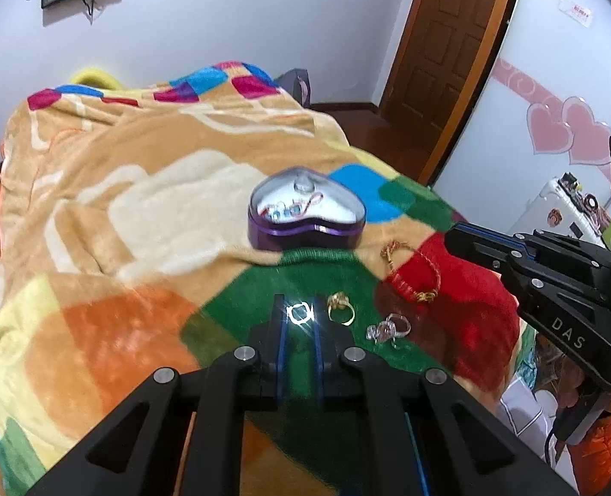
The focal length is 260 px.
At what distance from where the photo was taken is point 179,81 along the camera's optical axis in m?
0.578

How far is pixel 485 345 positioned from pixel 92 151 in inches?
19.08

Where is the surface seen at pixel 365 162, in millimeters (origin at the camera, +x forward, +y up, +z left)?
(351, 120, -85)

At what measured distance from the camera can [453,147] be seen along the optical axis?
102.3 cm

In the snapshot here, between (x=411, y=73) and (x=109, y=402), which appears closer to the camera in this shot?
(x=109, y=402)

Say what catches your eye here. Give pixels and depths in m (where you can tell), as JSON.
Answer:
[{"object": "gold ring", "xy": [339, 303]}, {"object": "patchwork blanket", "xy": [129, 226], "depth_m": 0.208}, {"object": "small square silver ring", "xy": [299, 312]}, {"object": "brown door", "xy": [450, 46], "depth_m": 1.175}, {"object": "white cabinet", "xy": [557, 204]}, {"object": "red-and-gold braided bracelet", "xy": [412, 272]}]

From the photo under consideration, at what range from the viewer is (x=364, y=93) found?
74.05 inches

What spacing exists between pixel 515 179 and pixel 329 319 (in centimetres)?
116.5

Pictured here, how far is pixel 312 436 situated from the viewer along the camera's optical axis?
0.124m

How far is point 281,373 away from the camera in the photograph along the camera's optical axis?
7.6 centimetres

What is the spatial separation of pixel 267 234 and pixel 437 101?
1893 millimetres

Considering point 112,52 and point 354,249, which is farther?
point 112,52

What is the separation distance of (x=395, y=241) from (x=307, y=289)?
0.335ft

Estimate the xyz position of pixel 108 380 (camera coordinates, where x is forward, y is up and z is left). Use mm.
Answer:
(100, -74, 106)

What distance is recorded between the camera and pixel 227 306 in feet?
0.590

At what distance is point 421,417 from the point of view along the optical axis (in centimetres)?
6.1

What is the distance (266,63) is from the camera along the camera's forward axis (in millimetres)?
1264

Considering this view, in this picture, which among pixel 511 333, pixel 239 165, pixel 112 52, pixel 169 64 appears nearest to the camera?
pixel 511 333
